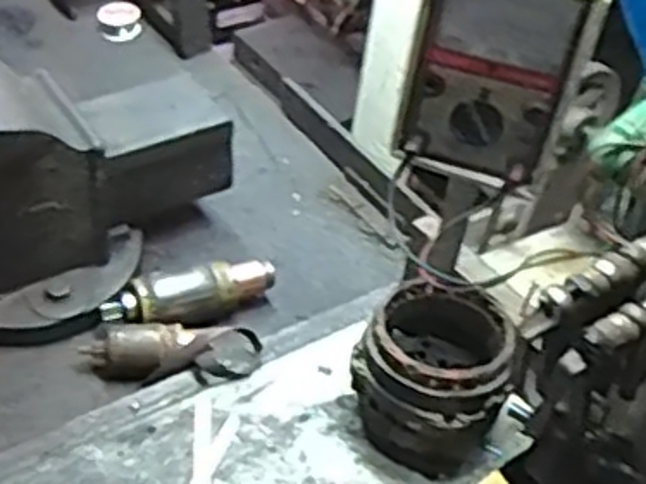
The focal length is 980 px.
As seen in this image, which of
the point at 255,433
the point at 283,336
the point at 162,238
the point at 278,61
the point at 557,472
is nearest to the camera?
the point at 557,472

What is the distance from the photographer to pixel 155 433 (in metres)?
0.878

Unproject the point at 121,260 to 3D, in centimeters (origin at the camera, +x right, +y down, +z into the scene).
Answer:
(-21.4, 2.0, 102.7)

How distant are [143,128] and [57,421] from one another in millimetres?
316

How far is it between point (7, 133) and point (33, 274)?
190 millimetres

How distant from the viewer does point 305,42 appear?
1.720 metres

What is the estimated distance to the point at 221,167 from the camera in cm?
107.8

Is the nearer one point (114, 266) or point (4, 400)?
point (4, 400)

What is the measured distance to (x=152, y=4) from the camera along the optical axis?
142.1cm

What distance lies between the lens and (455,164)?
2.651 feet

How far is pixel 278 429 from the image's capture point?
0.898 m

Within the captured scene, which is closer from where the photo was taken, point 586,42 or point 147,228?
point 586,42

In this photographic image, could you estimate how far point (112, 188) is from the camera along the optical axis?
0.974 m

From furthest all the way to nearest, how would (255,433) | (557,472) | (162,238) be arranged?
(162,238) → (255,433) → (557,472)

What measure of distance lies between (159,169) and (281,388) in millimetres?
260

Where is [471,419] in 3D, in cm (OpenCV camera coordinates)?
(12.0, 14.7, 82.9)

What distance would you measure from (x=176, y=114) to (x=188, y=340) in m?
0.242

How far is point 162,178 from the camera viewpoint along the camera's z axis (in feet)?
3.339

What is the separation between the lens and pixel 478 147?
2.612 feet

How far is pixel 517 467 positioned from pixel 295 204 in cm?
48.7

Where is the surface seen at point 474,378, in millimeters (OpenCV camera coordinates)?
(121, 112, 821)

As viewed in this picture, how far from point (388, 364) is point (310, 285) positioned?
286 millimetres
